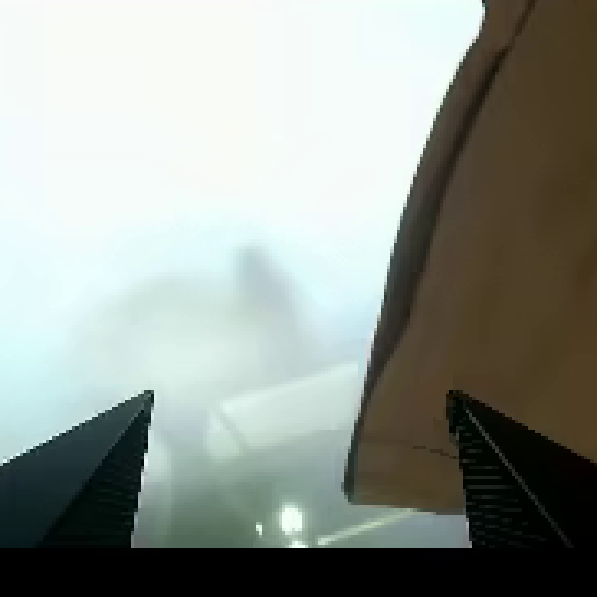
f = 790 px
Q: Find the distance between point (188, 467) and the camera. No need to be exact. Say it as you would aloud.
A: two hundred forty-five millimetres
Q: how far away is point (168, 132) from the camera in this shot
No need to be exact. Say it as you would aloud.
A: two hundred twenty-five millimetres
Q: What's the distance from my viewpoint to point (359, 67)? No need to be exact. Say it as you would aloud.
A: two hundred twenty-eight millimetres
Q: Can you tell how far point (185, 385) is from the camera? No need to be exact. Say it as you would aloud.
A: two hundred thirty-eight millimetres
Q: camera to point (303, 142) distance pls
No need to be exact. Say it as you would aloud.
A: two hundred thirty millimetres
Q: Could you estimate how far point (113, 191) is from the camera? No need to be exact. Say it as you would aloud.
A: two hundred twenty-seven millimetres
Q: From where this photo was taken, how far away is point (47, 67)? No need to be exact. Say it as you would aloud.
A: two hundred twenty millimetres
